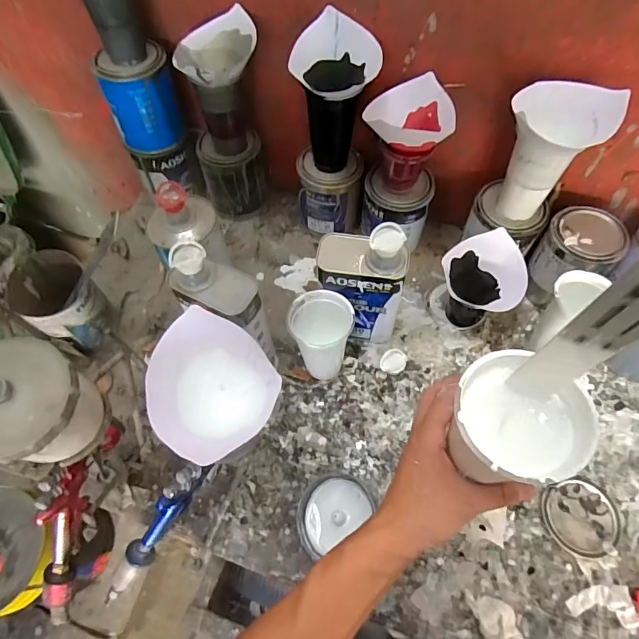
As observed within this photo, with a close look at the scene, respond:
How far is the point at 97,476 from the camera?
607 millimetres

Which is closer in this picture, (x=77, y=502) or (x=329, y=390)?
(x=77, y=502)

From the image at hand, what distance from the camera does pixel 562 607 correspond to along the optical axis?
525mm

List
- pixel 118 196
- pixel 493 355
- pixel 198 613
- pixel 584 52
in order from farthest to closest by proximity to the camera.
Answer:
1. pixel 118 196
2. pixel 198 613
3. pixel 584 52
4. pixel 493 355

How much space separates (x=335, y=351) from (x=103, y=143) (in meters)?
0.679

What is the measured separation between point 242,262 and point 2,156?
0.642 m

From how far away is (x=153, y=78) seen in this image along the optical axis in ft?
2.115

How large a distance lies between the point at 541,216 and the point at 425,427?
448 mm

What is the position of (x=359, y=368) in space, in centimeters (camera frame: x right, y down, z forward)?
(6.0, 7.5, 68.3)

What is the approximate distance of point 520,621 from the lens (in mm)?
514

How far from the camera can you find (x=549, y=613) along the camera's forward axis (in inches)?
20.62

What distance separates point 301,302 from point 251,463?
229 millimetres

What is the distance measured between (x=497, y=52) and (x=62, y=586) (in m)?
0.841

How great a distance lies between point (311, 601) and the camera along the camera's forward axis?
31.1 cm

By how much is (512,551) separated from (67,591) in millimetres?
547

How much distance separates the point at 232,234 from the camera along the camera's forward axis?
2.672 ft

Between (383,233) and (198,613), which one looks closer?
(383,233)

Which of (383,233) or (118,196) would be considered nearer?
(383,233)

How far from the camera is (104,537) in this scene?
1197 mm

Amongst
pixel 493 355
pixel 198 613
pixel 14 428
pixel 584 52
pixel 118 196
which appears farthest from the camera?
pixel 118 196

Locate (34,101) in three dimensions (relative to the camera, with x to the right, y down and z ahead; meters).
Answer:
(-0.557, -0.426, 0.875)

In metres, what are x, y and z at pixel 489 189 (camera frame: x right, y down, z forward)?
(0.249, -0.191, 0.657)

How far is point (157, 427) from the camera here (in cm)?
37.1
